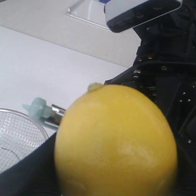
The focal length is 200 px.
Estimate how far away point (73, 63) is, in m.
0.687
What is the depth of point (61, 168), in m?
0.079
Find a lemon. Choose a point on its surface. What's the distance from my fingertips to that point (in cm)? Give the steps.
Where the fingertips would meet: pixel (115, 142), depth: about 12.0 cm
Lemon: pixel (115, 141), depth: about 7.6 cm
Ahead = object depth - fingertip depth = 7.6 - 12.0 = -4.4 cm
Right of the fingertips: about 0.0 cm
Down from the fingertips: about -1.2 cm
Total distance = sqrt(ahead^2 + right^2 + down^2) = sqrt((-4.4)^2 + 0.0^2 + (-1.2)^2) = 4.6 cm
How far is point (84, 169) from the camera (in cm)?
7.4
